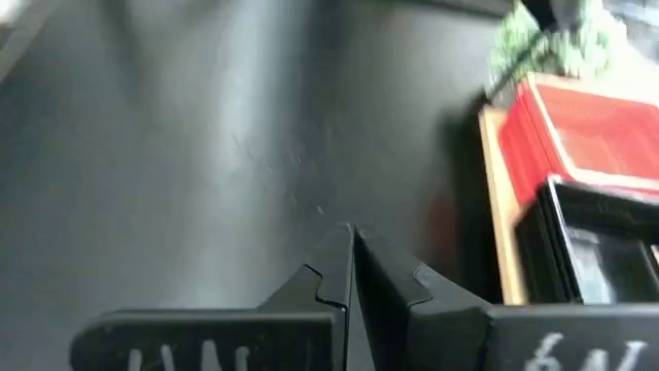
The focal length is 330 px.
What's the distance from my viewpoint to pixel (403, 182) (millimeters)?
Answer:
approx. 368 millimeters
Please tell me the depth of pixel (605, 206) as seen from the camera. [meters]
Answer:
approx. 0.283 meters
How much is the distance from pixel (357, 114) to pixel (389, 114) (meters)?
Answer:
approx. 0.043 meters
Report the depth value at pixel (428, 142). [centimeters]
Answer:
approx. 40.8 centimeters
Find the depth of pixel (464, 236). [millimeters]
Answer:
approx. 348 millimeters
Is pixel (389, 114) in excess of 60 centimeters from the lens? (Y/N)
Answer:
N
